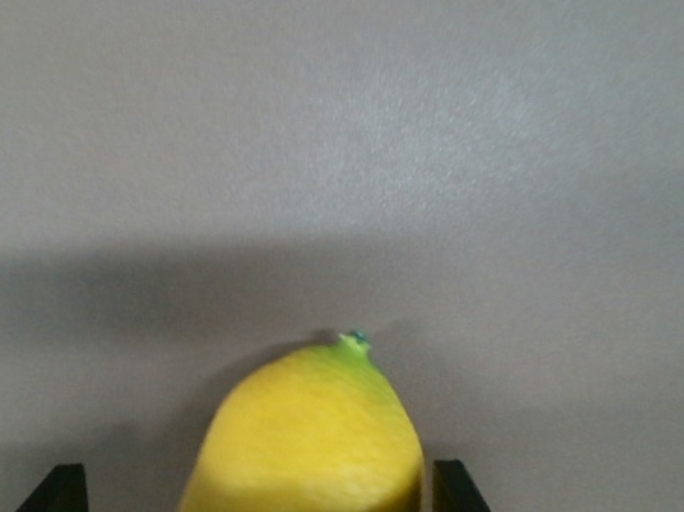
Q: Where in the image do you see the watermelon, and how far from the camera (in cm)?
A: I can't see the watermelon here.
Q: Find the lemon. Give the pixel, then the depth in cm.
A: column 296, row 483, 13.2 cm
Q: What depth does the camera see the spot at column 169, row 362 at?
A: The spot at column 169, row 362 is at a depth of 17.4 cm.
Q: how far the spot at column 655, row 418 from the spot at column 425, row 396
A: A string stretched from the spot at column 655, row 418 to the spot at column 425, row 396 would measure 7.0 cm.
